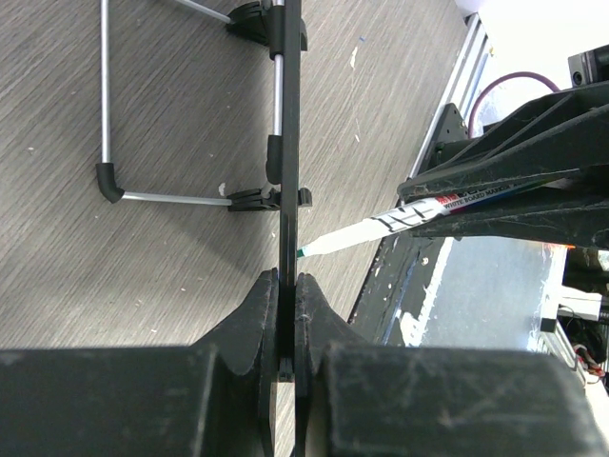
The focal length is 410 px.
can u tell if the marker is left or right of gripper Right.
Compute the distance along the gripper's forward axis from the finger tips to the marker. 37 mm.
